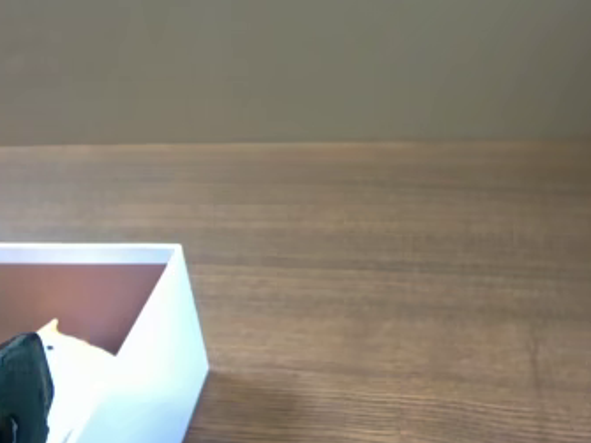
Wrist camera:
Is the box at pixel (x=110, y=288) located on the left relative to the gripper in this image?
yes
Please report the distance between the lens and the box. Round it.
32 centimetres
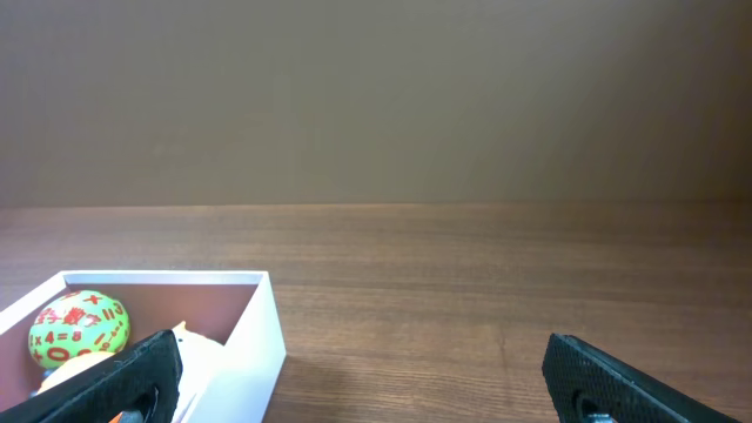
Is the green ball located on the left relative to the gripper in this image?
yes
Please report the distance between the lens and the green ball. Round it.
29 centimetres
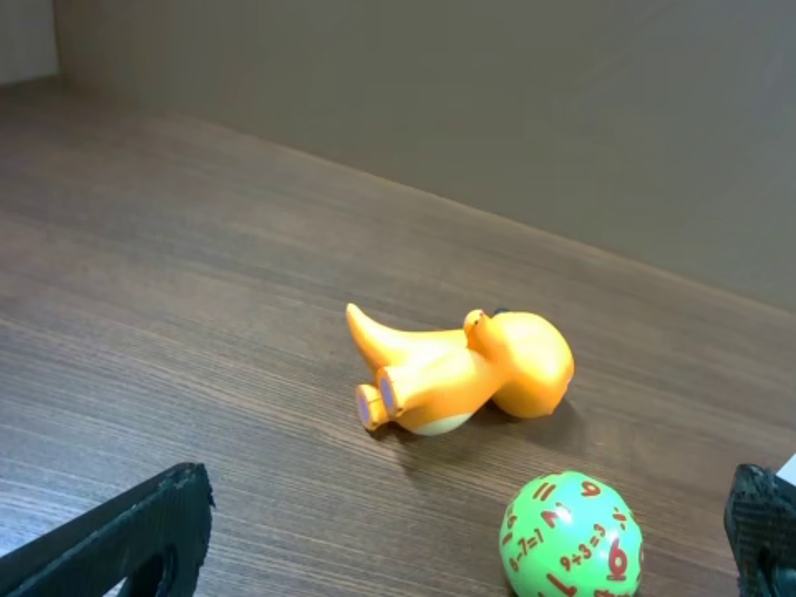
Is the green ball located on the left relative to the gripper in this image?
no
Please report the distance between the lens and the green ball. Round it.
22 centimetres
